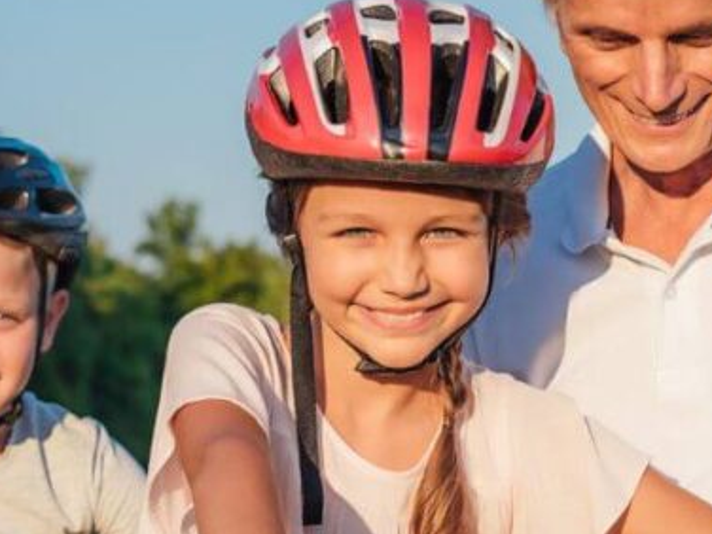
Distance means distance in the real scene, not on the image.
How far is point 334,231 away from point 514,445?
41cm

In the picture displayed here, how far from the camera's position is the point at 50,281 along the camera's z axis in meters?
5.39

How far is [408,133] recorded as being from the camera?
3458 mm

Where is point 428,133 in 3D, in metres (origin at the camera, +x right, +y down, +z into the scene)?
(0.10, -0.18, 3.47)

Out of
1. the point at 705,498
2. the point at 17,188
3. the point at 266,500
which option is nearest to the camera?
the point at 266,500

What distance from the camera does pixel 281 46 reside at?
11.9ft

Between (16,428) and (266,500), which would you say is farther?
(16,428)

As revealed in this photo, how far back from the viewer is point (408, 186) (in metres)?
3.53

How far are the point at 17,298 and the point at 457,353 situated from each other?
1845 mm

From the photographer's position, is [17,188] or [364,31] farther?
[17,188]

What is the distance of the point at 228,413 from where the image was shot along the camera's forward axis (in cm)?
337

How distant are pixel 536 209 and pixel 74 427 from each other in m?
1.55

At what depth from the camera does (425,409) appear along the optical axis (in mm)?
3625

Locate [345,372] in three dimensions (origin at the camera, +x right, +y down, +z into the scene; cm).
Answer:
(-2, 15, 362)

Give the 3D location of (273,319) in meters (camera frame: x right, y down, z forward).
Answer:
(-0.12, 0.08, 3.70)

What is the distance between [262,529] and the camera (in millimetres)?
3078

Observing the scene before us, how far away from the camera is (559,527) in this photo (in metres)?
3.57

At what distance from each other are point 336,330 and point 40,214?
1.82 m

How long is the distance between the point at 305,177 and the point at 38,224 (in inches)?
70.1

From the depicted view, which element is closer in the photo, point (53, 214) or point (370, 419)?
point (370, 419)

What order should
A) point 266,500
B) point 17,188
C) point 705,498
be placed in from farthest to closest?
point 17,188
point 705,498
point 266,500

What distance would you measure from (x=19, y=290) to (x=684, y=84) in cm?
191

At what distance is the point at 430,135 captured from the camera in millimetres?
3467
